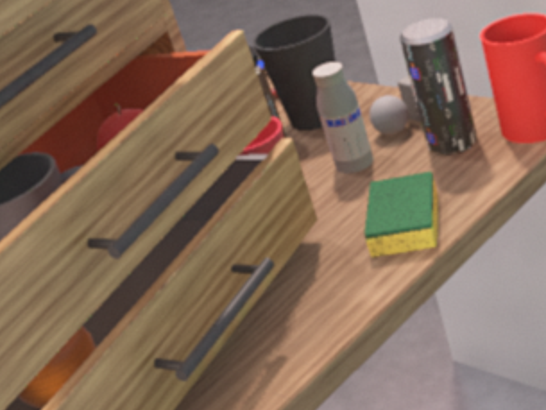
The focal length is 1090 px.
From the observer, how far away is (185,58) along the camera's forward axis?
0.999m

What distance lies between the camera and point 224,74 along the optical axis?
3.083ft

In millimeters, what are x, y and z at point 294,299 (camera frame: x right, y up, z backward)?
(19, -85, -981)

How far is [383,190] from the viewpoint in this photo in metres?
1.046

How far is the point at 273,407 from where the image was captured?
0.864m

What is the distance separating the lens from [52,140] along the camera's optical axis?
103.6cm

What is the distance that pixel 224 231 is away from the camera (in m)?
0.918

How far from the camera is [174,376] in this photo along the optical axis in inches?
34.03

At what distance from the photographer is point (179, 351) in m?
0.870
